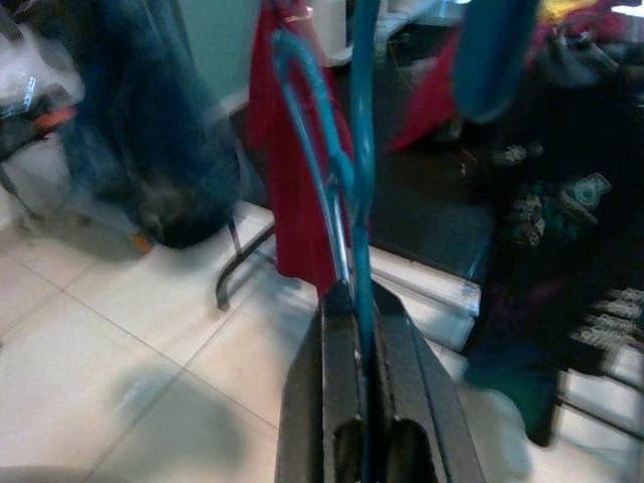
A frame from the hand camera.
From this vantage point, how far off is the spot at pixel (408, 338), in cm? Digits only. 7.9
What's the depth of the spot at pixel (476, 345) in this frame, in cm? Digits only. 71.6
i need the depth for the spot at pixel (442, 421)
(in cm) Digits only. 6.6
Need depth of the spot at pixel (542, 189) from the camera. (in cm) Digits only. 52.2
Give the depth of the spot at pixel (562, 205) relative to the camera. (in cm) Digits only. 49.6
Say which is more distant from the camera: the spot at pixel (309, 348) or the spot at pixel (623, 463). spot at pixel (623, 463)
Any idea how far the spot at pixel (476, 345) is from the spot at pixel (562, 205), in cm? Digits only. 31.9
